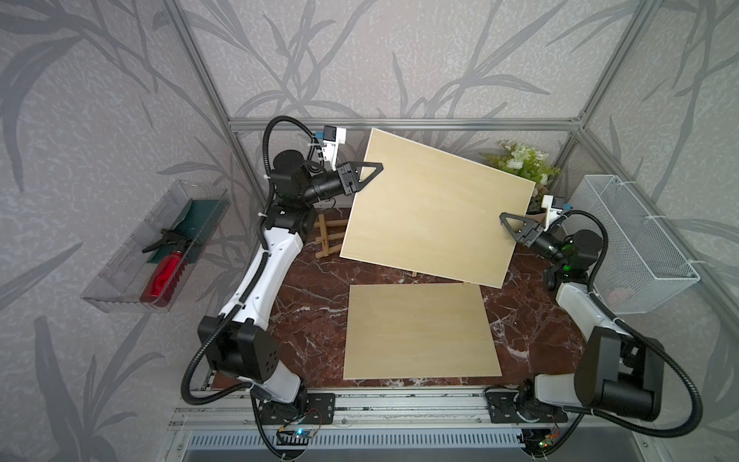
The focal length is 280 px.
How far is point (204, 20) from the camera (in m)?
0.748
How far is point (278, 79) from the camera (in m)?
0.865
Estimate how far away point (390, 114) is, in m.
0.964
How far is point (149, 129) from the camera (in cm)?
67.0
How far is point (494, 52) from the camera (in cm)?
81.7
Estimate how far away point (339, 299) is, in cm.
95.5
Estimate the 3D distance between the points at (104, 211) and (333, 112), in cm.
65.4
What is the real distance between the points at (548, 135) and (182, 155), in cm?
117.4
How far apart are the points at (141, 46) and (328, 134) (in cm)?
50.2
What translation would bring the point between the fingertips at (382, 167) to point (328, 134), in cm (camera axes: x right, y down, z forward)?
-11.0, -5.8, -5.0
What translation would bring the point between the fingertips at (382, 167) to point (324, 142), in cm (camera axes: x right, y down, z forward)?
-12.0, -4.1, -4.8
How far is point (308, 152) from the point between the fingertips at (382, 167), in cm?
16.1
